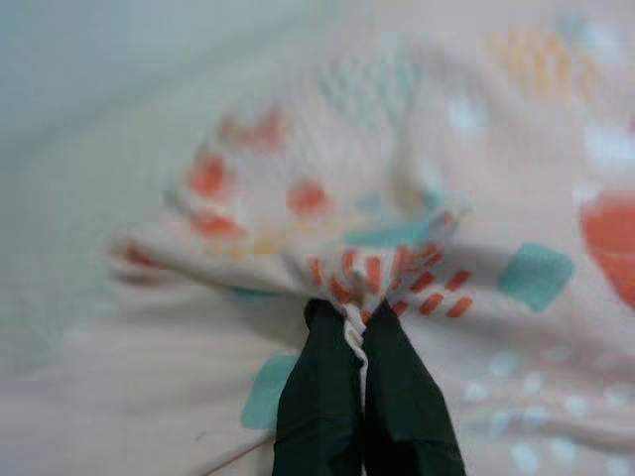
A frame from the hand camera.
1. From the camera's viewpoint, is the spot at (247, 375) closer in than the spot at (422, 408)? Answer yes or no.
no
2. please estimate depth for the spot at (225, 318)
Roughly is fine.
The spot at (225, 318) is at a depth of 0.11 m.
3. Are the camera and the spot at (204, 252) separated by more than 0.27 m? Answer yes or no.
no
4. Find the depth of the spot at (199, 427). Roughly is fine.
In camera coordinates, the spot at (199, 427) has a depth of 0.10 m.
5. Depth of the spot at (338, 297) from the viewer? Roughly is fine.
The camera's distance to the spot at (338, 297) comes out to 0.08 m.
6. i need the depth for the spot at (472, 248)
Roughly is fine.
The camera's distance to the spot at (472, 248) comes out to 0.10 m.
